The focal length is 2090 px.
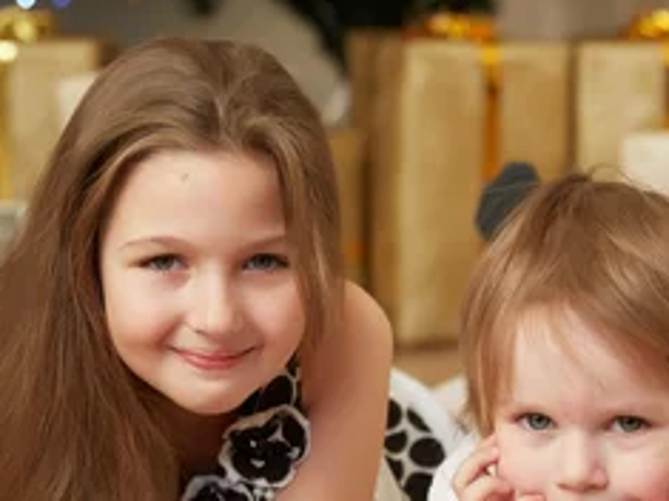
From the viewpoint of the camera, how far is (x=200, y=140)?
1.27 metres

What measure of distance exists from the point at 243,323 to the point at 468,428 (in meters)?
0.20

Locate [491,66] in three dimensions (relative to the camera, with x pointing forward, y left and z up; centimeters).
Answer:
(288, -22, 25)

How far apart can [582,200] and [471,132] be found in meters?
1.63

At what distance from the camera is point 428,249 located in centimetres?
288

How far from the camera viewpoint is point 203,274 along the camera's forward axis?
1258 millimetres

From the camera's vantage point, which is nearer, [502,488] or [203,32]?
[502,488]

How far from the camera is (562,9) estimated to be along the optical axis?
399cm

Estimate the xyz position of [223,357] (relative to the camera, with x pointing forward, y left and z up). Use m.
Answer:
(1.27, 0.07, -0.06)

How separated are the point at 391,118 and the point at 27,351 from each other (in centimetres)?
160

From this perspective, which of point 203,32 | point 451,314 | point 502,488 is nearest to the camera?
point 502,488

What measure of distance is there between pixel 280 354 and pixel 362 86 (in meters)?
1.78

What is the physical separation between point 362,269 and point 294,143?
5.78 feet

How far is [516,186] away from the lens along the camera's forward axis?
177 centimetres

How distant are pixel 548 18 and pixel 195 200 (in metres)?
2.81

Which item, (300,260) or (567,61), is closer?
(300,260)

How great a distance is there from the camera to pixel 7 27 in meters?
2.94

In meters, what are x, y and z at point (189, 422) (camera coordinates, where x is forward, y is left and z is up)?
(1.42, 0.10, -0.12)

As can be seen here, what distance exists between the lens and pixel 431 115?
9.36ft

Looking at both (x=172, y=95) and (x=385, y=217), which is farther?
(x=385, y=217)

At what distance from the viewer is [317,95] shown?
383cm

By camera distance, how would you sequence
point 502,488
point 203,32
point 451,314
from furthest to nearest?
point 203,32 > point 451,314 > point 502,488

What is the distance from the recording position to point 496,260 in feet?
4.09
